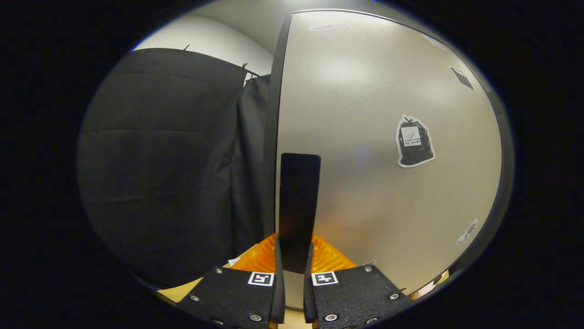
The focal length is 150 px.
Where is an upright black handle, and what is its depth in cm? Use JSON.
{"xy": [298, 206], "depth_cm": 11.3}
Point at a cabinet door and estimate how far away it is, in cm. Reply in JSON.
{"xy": [374, 151], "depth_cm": 12.3}
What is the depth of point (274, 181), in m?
0.164
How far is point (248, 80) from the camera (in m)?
1.084
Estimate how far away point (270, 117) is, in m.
0.162
